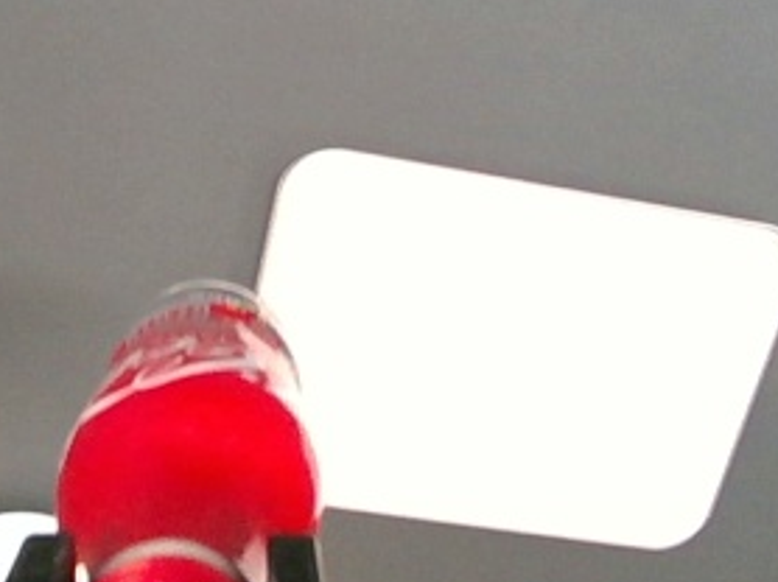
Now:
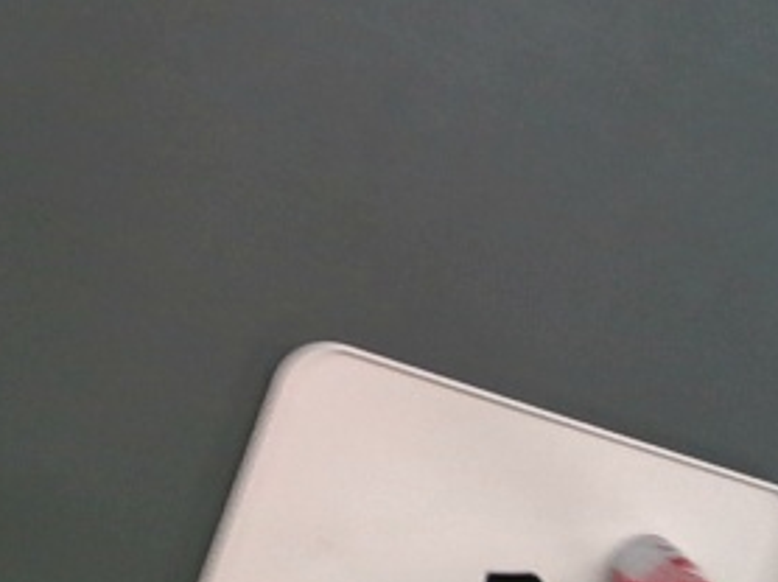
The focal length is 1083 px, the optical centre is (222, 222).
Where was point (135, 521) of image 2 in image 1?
hidden
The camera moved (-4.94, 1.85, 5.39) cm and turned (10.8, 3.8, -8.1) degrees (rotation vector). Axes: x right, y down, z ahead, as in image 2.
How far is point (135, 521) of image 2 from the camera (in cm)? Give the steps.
Same point in image 1: hidden, so can't triangulate
Estimated depth ≈ 67.2 cm
